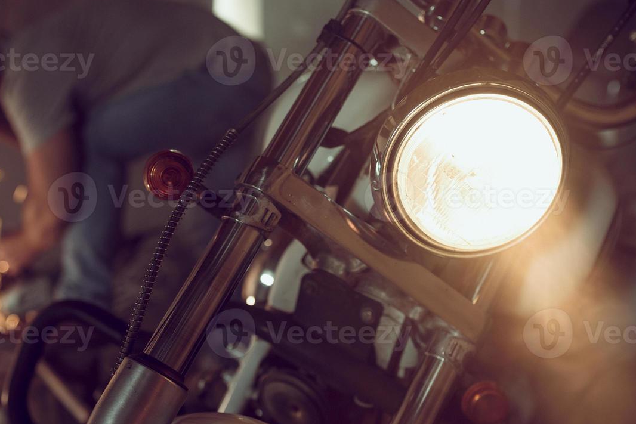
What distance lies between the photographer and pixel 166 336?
0.66 meters

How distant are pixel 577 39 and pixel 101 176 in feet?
6.78

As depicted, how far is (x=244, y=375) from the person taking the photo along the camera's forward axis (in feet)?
3.35

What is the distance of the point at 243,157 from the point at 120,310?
88cm

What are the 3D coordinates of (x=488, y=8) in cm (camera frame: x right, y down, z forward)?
(84, -101, 270)

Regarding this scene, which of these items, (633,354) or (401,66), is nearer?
(401,66)

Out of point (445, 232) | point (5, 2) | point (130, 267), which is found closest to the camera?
point (445, 232)

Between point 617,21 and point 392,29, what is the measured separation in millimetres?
389

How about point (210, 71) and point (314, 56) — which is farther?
point (210, 71)

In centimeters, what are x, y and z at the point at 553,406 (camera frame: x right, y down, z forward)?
(62, 52, 146)

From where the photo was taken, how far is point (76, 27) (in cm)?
204

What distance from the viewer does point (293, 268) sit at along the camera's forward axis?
98 centimetres

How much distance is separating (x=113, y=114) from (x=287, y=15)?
1298 millimetres

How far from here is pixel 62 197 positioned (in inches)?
81.4

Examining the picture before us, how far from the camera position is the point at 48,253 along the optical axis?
331 centimetres

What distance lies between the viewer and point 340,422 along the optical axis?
0.99 m

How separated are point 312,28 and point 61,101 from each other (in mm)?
1448

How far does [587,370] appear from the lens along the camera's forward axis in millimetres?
1423

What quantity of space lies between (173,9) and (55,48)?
0.50 metres

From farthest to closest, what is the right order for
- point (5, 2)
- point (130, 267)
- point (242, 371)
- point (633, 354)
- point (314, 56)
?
1. point (5, 2)
2. point (130, 267)
3. point (633, 354)
4. point (242, 371)
5. point (314, 56)

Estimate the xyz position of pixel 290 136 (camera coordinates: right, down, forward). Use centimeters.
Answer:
(-4, -11, 76)

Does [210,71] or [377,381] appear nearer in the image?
[377,381]

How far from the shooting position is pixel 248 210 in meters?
0.69
